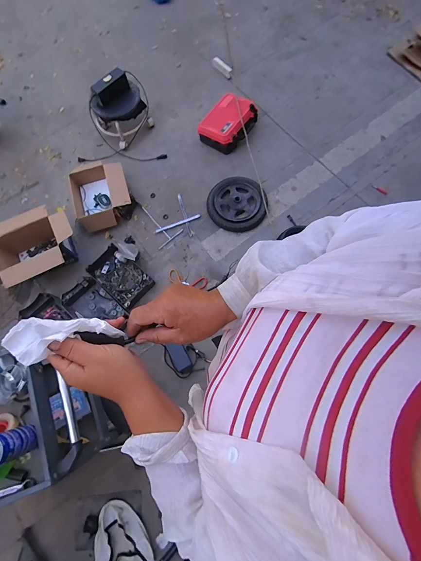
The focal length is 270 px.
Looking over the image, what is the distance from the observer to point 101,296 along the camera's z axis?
1.51 metres

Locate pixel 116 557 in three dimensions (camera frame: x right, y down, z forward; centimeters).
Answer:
(-40.6, 119.6, 117.6)

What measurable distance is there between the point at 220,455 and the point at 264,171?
1716 mm

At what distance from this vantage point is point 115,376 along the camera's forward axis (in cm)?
31.3

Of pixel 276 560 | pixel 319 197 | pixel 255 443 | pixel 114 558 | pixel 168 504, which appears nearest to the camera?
pixel 276 560

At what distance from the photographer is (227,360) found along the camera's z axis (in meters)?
0.31

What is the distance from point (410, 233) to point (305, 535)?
0.791 ft

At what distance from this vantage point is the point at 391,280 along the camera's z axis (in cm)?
22.0

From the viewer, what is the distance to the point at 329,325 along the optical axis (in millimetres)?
236

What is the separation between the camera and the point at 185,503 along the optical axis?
0.30m

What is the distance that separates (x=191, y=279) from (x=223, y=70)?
166.1 cm

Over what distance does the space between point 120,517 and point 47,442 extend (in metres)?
0.86

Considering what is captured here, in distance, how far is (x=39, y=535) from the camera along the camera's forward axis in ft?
3.93

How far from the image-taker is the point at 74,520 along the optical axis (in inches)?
48.61

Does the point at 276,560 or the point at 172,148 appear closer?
the point at 276,560

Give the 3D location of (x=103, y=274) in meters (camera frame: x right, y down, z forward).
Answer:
(-0.610, -0.035, 1.560)

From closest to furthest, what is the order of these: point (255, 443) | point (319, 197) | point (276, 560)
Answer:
point (276, 560), point (255, 443), point (319, 197)

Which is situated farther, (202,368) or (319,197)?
(319,197)

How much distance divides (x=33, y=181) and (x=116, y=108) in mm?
737

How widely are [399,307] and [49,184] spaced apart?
2.13m

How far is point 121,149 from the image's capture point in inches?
72.42

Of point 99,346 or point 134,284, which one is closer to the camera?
point 99,346

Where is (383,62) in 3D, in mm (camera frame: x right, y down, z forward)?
(1328, -1672, 2095)
